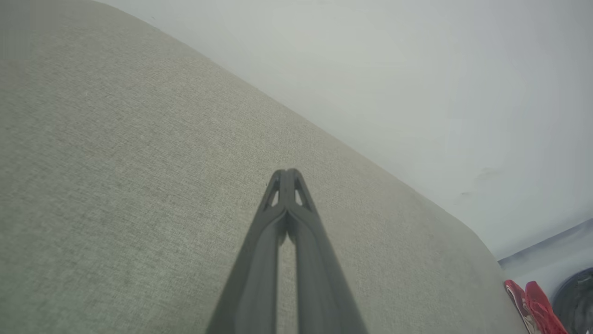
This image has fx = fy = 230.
(1) Where along the depth axis is pixel <515, 304>, counting from the camera, in m? Digits only.
Solution: 0.441
(2) Out of pixel <66, 315> and pixel <173, 79>, which is closer in?
Solution: pixel <66, 315>
(3) How far away from the viewer does pixel <166, 239> sit, in m? Digits only.
Solution: 0.173
(4) What depth would a depth sensor at the camera report for pixel <520, 116>, in m? Digits only.
Solution: 0.623
(5) Estimate the distance between the camera and pixel <435, 27>. Answer in m. Digits only.
Solution: 0.526
(6) What depth does the camera see pixel <418, 32> at, in m? Digits only.
Solution: 0.536
(7) how far is pixel <435, 27> from pixel <418, 32> in real life
Answer in m. Digits only.
Solution: 0.038
